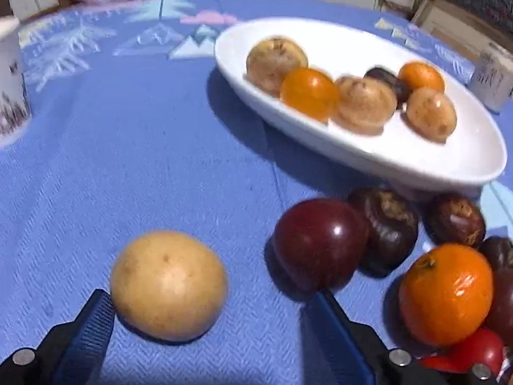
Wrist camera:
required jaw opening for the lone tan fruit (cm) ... 4
